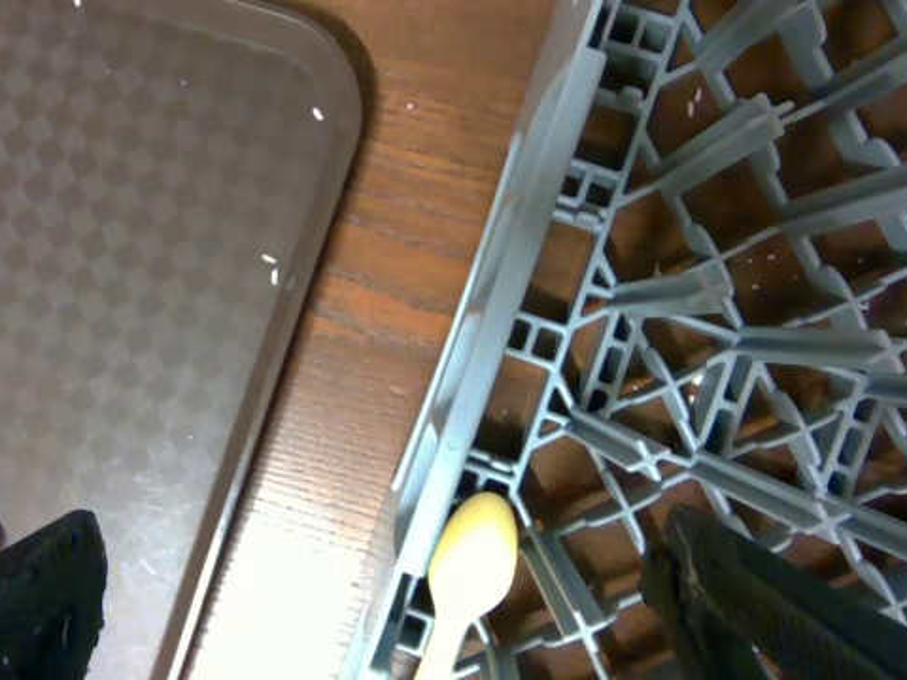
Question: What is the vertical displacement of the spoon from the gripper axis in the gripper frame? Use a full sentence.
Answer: Measured in the wrist cam image, the spoon's vertical distance from the end effector's aim line is 111 mm down.

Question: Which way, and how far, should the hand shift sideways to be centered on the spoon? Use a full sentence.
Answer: Compared with the fingertips, the spoon sits off to the side by 41 mm right.

